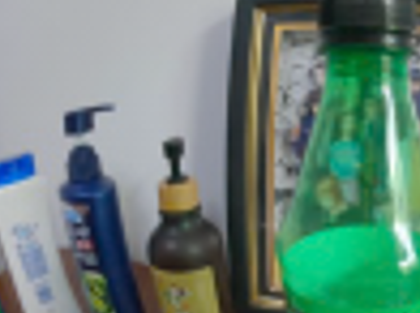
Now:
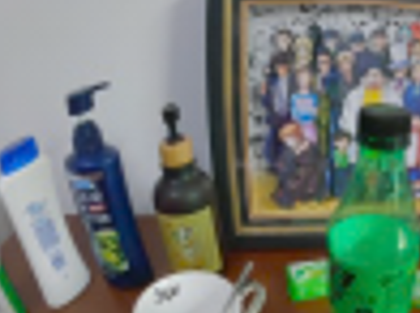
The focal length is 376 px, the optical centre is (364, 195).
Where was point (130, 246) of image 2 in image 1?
[122, 297]
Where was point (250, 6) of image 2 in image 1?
[286, 33]
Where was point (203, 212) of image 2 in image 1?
[203, 271]
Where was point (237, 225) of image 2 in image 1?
[253, 294]
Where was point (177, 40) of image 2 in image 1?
[208, 74]
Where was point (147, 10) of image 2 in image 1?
[179, 38]
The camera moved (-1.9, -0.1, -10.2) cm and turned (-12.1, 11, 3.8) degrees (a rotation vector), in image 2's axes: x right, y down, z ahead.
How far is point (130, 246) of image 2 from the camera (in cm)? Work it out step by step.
In image 1: (122, 297)
Lens distortion: too large to triangulate
Estimated depth ≈ 37.2 cm
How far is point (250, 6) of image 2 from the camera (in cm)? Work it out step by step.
In image 1: (286, 33)
Lens distortion: too large to triangulate
Estimated depth ≈ 38.4 cm
